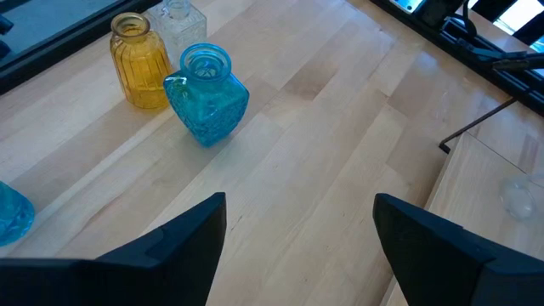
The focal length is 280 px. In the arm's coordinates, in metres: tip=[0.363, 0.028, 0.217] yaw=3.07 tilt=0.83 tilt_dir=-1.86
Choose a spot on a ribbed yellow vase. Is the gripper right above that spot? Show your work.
Ribbed yellow vase: pixel (138, 61)
Going straight down, the gripper lands at: (238, 260)
Gap right in the image ≈ -0.126 m
Gap up in the image ≈ 0.188 m
Image right, in the arm's axes = (cos(yaw), sin(yaw)) = (cos(3.07), sin(3.07)) = (-0.997, 0.072)
Image up, in the arm's axes = (-sin(yaw), cos(yaw)) = (-0.072, -0.997)
Move = gap right * image right + gap up * image up = -0.126 * (-0.997, 0.072) + 0.188 * (-0.072, -0.997) = (0.112, -0.197) m
Target = tip + move = (0.363, 0.028) + (0.112, -0.197) = (0.475, -0.169) m
Length of the move = sqrt(0.112^2 + (-0.197)^2) = 0.227 m
Lined up (within 0.02 m)? 0.227 >= 0.02, so no
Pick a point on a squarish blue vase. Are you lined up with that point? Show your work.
Squarish blue vase: pixel (206, 95)
Going straight down, the gripper lands at: (238, 260)
Gap right in the image ≈ -0.049 m
Gap up in the image ≈ 0.141 m
Image right, in the arm's axes = (cos(yaw), sin(yaw)) = (cos(3.07), sin(3.07)) = (-0.997, 0.072)
Image up, in the arm's axes = (-sin(yaw), cos(yaw)) = (-0.072, -0.997)
Move = gap right * image right + gap up * image up = -0.049 * (-0.997, 0.072) + 0.141 * (-0.072, -0.997) = (0.039, -0.144) m
Target = tip + move = (0.363, 0.028) + (0.039, -0.144) = (0.402, -0.116) m
Length of the move = sqrt(0.039^2 + (-0.144)^2) = 0.149 m
Lined up (within 0.02 m)? 0.149 >= 0.02, so no
